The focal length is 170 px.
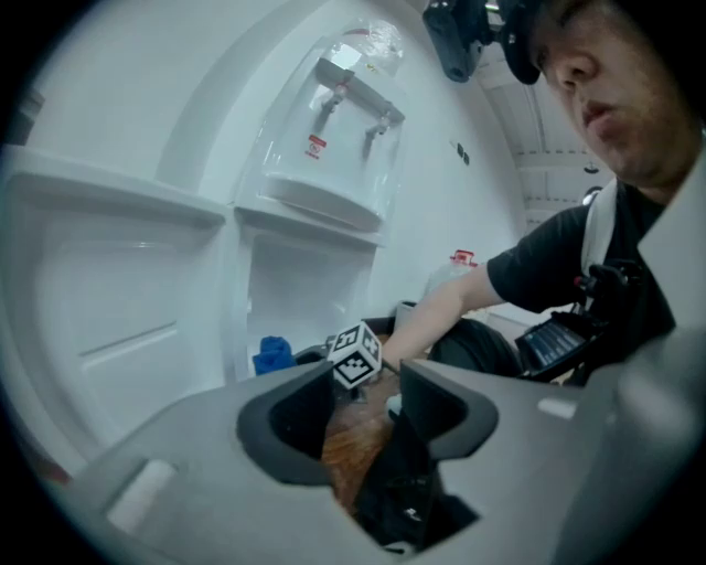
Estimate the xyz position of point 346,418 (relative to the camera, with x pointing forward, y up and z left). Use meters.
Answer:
(0.322, -0.321, 0.023)

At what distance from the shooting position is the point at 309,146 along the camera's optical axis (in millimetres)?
243

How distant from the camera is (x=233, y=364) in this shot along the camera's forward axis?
0.792 ft

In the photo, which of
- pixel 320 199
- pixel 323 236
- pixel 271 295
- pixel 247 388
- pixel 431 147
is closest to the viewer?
pixel 247 388

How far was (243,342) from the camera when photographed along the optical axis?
0.266 meters

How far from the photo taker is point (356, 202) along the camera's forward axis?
0.851 ft

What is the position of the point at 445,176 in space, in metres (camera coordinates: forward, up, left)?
(0.859, 0.653, -0.546)

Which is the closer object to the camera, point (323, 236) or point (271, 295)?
point (323, 236)

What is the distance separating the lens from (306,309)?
0.459 m

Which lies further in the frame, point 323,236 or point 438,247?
point 438,247

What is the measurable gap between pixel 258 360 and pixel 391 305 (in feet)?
2.185

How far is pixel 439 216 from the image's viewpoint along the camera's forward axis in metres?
0.892

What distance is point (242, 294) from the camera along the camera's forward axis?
251mm

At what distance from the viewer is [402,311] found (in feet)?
2.550

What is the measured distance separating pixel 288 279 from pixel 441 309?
372mm

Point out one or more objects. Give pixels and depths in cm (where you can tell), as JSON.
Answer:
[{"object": "bare forearm", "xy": [441, 309], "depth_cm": 31.4}, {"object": "cube", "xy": [356, 355], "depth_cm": 23.9}, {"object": "cloth", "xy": [273, 355], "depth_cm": 26.7}, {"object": "taps", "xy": [339, 94]}]

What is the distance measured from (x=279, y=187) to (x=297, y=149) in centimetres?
9.7

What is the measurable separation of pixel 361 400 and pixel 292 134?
0.512 meters
